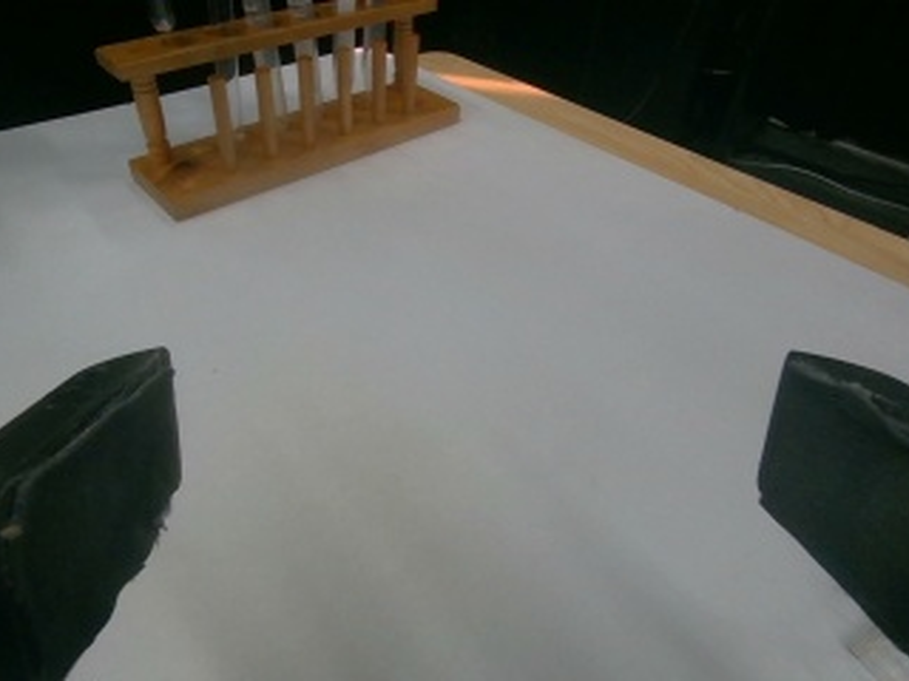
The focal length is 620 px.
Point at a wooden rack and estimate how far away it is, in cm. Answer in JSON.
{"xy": [203, 174], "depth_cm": 39.2}
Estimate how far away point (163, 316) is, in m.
0.312
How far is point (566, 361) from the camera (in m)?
0.293
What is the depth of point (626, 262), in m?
0.355
